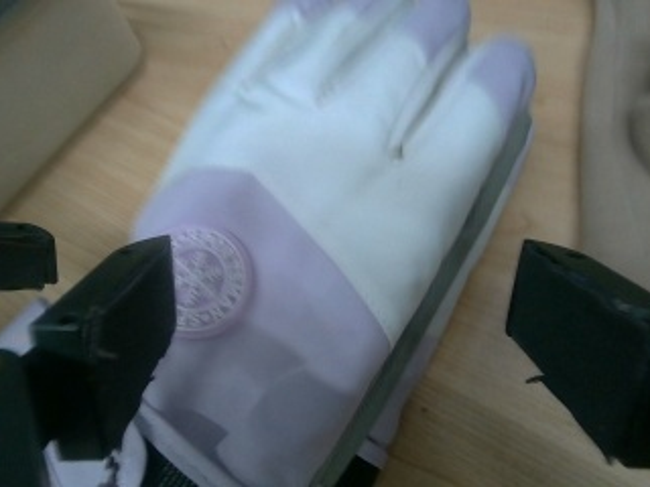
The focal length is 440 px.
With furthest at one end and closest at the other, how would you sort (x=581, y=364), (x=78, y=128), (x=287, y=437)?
(x=78, y=128), (x=287, y=437), (x=581, y=364)

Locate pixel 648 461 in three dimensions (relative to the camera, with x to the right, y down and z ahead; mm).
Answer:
(49, 33, 70)

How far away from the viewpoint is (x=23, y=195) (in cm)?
25.6

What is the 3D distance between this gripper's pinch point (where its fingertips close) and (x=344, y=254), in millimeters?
6

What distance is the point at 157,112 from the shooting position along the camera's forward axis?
0.27 metres

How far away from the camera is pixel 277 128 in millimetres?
133

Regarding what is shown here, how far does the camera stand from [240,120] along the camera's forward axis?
0.14 m

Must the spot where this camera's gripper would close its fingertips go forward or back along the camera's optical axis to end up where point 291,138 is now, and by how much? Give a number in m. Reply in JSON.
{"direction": "forward", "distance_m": 0.018}

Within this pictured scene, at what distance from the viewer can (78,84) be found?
257 millimetres

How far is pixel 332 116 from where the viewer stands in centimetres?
13.1

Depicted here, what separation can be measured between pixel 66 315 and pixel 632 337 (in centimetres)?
8.3

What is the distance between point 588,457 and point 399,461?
5.4 centimetres

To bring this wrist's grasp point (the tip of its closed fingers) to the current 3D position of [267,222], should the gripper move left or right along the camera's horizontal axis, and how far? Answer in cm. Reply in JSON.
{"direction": "left", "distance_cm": 1.8}

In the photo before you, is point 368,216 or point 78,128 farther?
point 78,128

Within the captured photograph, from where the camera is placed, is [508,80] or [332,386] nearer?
[332,386]

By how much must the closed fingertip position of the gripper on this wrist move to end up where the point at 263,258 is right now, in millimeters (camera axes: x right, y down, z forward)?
(-19, -2, 6)

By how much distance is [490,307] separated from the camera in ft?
0.53

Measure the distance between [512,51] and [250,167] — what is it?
0.09 m

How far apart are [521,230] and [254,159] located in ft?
0.35

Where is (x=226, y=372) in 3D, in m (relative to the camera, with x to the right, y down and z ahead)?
(-0.025, 0.033, 0.111)

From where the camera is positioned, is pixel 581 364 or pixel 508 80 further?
pixel 508 80

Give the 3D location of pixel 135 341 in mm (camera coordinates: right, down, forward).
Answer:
(-33, 17, 74)

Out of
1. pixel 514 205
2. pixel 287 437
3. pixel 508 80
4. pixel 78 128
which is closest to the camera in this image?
pixel 287 437

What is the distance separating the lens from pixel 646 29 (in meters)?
0.19

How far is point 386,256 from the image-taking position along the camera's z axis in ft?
0.38

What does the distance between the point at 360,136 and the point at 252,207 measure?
1.44 inches

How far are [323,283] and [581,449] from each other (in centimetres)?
9.3
